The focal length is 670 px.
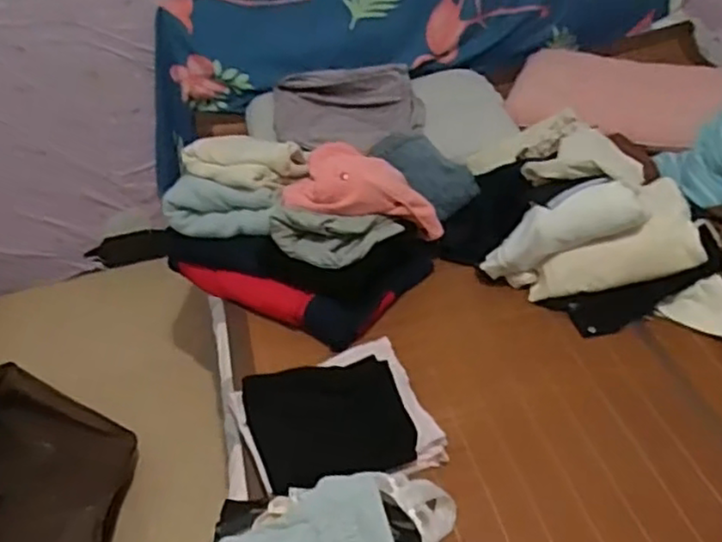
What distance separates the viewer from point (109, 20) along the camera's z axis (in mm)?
1756

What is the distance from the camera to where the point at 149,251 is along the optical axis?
222.4cm

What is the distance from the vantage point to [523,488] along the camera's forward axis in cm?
103.5

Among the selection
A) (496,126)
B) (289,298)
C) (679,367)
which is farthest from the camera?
(496,126)

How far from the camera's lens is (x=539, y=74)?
6.376 ft

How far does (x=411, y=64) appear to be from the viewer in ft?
6.282

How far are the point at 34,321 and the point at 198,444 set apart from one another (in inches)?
35.36

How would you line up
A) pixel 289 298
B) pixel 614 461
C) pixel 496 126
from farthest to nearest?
1. pixel 496 126
2. pixel 289 298
3. pixel 614 461

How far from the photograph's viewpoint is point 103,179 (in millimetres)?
2042

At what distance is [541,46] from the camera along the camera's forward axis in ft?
6.668

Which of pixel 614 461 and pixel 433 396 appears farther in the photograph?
pixel 433 396

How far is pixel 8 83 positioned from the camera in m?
1.755

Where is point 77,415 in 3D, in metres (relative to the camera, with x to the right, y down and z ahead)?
(-0.641, 0.326, 1.521)

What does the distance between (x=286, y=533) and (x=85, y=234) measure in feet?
5.229

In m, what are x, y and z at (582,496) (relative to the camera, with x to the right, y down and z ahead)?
(0.332, 0.338, 1.008)

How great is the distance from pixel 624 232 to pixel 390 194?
17.44 inches

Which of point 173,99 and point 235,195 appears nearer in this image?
point 235,195

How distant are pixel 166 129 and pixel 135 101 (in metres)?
0.113

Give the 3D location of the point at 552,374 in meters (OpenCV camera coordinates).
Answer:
(0.342, 0.185, 1.201)

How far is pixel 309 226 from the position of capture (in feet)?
4.172

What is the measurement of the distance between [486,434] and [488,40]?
122.8cm

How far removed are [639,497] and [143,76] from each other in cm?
161.4

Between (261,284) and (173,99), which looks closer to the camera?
(261,284)
